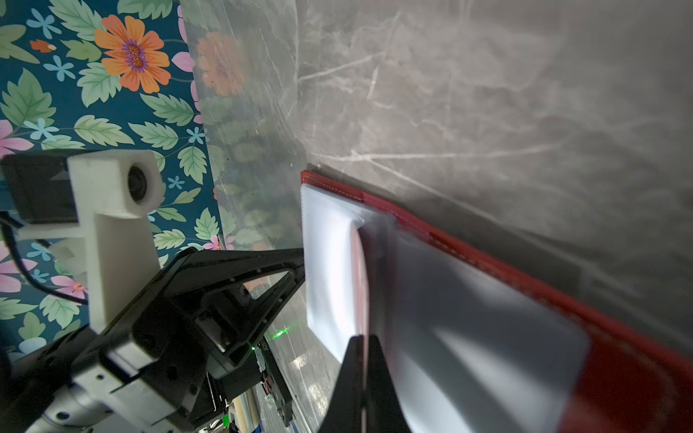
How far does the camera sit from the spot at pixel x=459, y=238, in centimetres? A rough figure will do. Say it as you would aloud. eight centimetres
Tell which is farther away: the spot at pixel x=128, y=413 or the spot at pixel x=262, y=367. the spot at pixel x=262, y=367
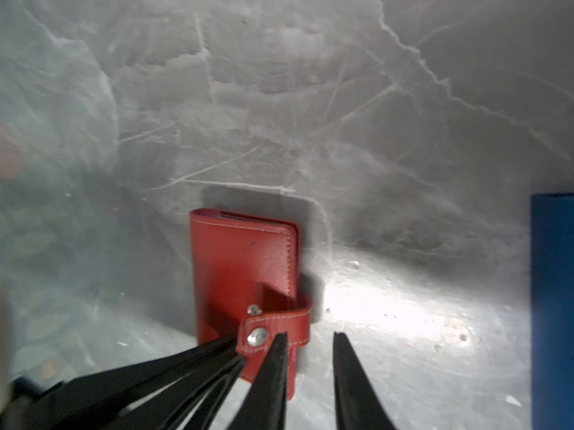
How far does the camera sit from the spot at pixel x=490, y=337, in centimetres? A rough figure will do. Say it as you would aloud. eleven centimetres
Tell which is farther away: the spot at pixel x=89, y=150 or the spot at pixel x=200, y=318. the spot at pixel x=89, y=150
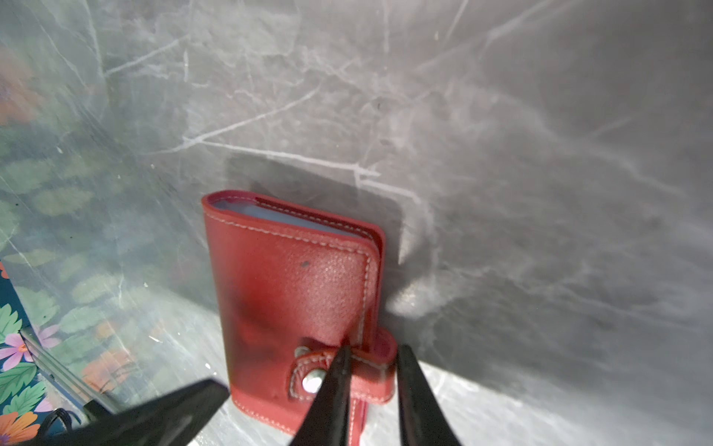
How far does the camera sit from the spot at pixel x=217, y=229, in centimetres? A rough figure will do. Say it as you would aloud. nine centimetres
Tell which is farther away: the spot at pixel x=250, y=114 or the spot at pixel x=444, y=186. the spot at pixel x=250, y=114
